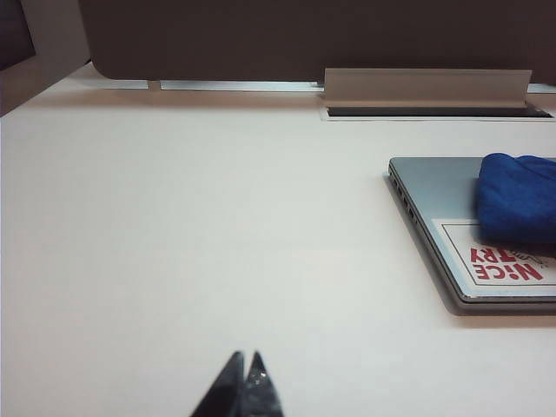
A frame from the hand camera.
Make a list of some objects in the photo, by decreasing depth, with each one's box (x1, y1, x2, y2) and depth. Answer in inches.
- blue cloth: [476, 154, 556, 244], 13.7 in
- silver laptop: [389, 157, 556, 314], 11.8 in

